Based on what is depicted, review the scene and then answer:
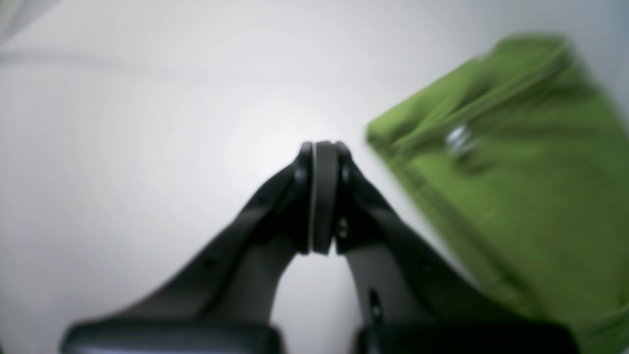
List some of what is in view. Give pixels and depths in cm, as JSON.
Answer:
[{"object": "T-shirt", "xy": [516, 171], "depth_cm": 19.5}]

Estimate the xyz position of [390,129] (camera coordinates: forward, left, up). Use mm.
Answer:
(211, -56, 40)

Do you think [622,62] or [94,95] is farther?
[94,95]

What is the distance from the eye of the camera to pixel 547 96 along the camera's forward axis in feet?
0.657

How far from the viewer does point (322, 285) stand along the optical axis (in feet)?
0.630

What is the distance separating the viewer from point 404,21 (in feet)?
0.763

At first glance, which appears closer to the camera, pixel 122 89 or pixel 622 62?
pixel 622 62

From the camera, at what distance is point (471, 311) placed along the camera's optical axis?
0.166 feet

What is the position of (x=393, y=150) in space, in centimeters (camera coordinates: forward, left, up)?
(20.9, -5.7, 2.3)

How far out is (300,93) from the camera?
23.2cm

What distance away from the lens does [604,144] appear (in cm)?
18.7

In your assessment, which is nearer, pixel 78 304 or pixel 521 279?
pixel 521 279

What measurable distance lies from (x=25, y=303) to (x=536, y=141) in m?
0.450

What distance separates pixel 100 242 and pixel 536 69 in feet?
1.259

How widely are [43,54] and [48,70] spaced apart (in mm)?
28

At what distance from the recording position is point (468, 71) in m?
0.211

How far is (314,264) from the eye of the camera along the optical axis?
196mm

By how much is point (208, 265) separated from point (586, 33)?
0.307 meters
